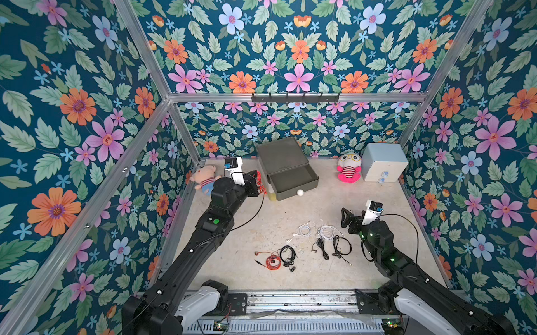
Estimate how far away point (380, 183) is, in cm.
109.9
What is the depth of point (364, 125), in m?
1.093
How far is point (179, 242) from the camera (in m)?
0.911
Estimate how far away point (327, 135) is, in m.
1.143
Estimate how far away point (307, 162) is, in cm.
92.3
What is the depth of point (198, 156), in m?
1.259
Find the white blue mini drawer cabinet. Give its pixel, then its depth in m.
(381, 163), 1.006 m
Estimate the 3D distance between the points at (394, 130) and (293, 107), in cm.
56.9
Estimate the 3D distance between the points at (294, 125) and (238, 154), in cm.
39.0
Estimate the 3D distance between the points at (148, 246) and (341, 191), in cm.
92.3
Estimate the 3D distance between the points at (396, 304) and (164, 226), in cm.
97.9
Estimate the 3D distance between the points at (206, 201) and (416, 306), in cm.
93.0
